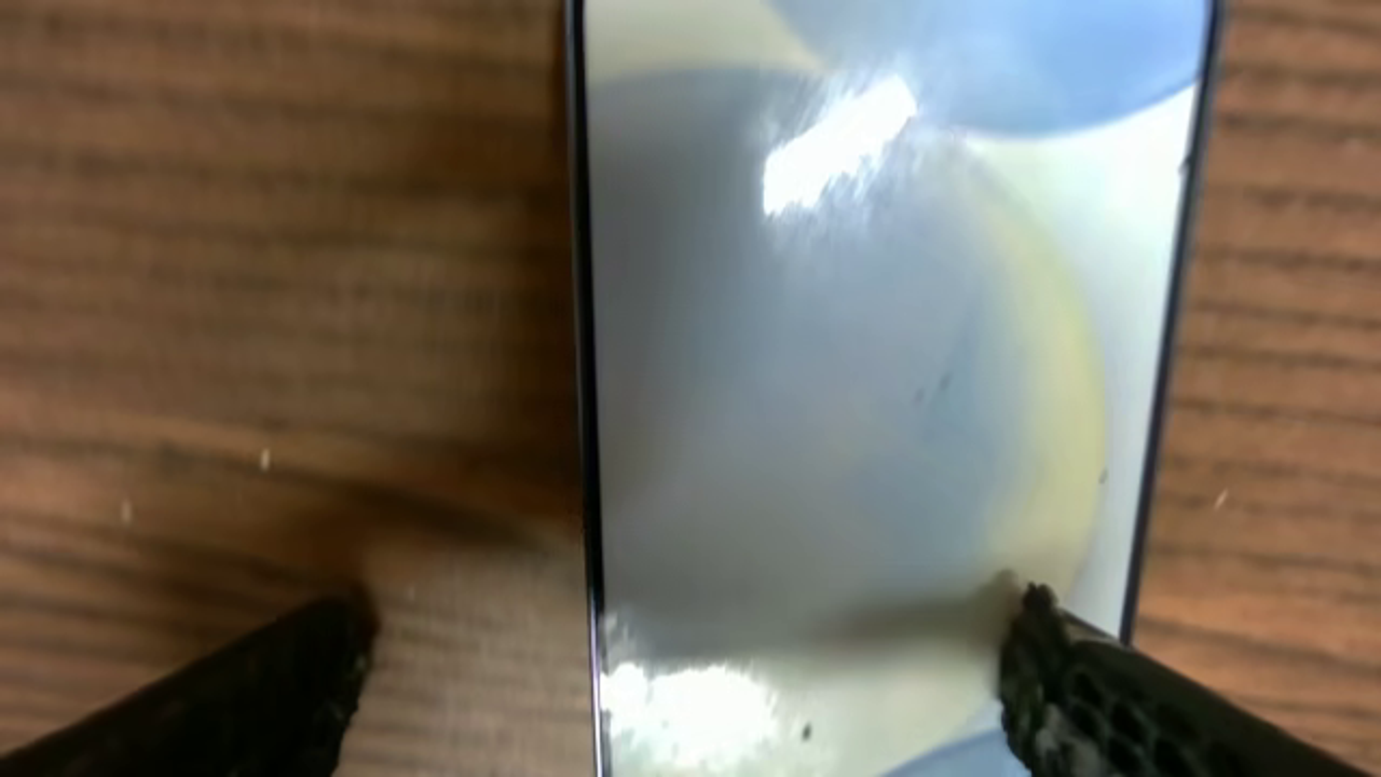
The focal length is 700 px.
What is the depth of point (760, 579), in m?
0.09
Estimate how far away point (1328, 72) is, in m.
0.09
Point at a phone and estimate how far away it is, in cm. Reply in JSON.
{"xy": [885, 173], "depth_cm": 8.1}
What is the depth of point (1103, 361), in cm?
8.8
